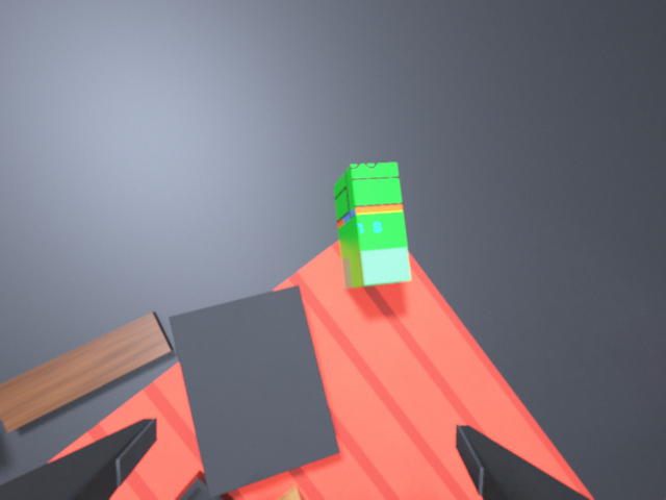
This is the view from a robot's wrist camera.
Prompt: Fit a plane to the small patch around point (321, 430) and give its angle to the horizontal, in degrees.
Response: Approximately 0°.

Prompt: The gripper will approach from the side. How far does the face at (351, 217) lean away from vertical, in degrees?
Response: Approximately 0°.

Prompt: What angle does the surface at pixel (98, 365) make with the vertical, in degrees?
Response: Approximately 90°.

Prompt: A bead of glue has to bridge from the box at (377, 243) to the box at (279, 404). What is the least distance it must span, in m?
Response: Approximately 0.04 metres.

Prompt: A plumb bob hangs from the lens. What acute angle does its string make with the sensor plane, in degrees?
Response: Approximately 76°.

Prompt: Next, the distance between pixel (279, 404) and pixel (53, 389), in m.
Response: Approximately 0.15 metres.

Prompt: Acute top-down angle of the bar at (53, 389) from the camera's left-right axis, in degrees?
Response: Approximately 27°.

